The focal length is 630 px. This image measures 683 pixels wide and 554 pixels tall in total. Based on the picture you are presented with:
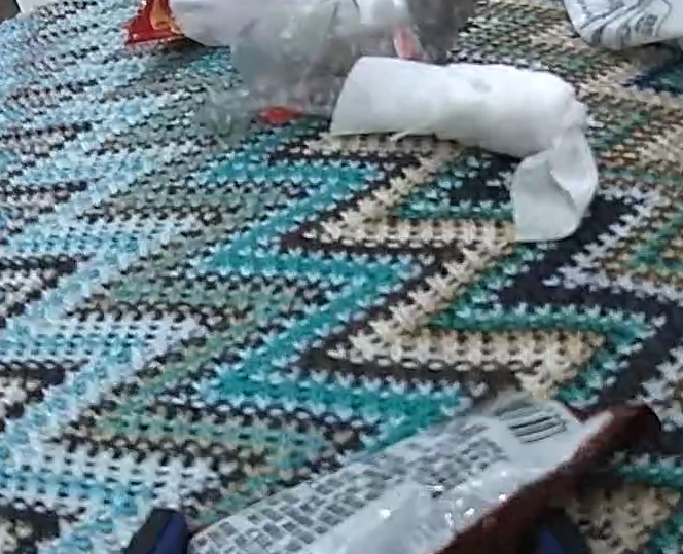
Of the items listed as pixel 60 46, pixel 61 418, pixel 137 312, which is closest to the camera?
pixel 61 418

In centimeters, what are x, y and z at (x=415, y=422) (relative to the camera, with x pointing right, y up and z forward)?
(1.6, -3.2, 13.6)

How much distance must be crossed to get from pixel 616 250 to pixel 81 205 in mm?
172

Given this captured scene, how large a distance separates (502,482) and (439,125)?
0.389 feet

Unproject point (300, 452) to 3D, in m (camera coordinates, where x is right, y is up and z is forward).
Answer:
(-0.009, -0.038, 0.135)

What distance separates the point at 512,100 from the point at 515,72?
0.011 meters

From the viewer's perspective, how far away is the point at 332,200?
0.188 m

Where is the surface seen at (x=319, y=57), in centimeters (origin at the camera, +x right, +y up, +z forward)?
(-0.8, 7.5, 20.5)

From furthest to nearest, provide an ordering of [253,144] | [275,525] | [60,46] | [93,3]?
[93,3], [60,46], [253,144], [275,525]

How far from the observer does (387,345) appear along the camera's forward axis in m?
0.151

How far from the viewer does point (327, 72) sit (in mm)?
207

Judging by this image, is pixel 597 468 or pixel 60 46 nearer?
pixel 597 468

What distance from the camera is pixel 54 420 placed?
5.78 inches

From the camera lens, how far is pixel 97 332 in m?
0.166

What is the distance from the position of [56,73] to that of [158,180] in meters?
0.136

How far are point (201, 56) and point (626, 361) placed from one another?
0.222 m

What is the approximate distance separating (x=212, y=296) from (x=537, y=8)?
206 millimetres

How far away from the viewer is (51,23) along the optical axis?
34.0cm

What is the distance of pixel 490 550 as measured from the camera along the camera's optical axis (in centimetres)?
9.9

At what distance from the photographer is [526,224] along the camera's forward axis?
167mm

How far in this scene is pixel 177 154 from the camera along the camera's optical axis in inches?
8.52

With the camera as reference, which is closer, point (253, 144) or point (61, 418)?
point (61, 418)

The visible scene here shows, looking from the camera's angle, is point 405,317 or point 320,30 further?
point 320,30
